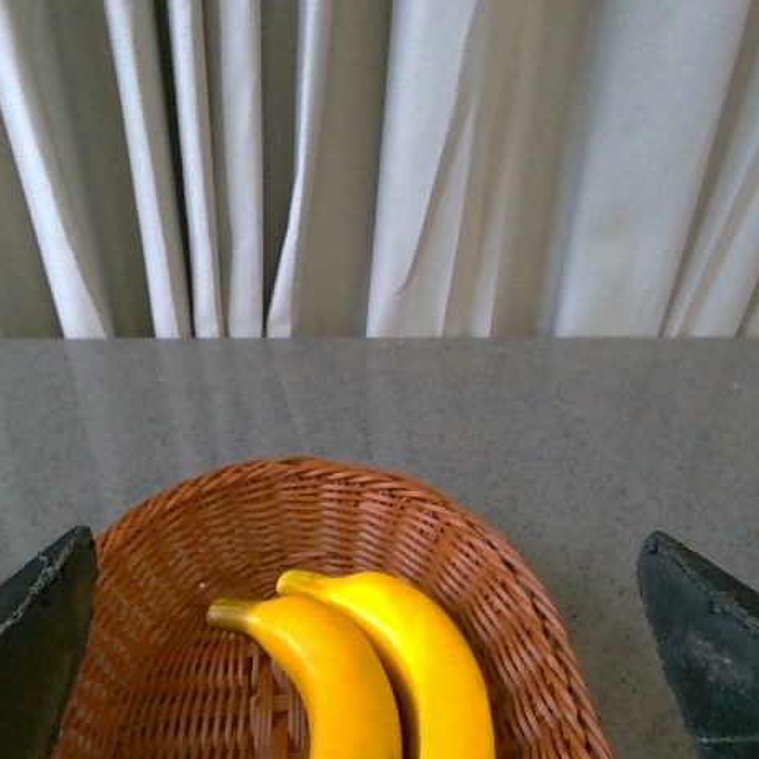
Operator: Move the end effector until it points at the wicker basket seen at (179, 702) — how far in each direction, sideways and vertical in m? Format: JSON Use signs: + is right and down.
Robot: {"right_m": -0.074, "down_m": 0.219}
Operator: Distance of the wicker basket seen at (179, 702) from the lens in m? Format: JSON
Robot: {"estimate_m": 0.321}
